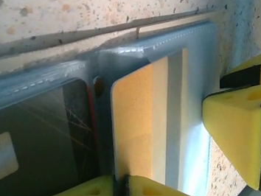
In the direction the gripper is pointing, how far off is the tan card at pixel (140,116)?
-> 18 mm
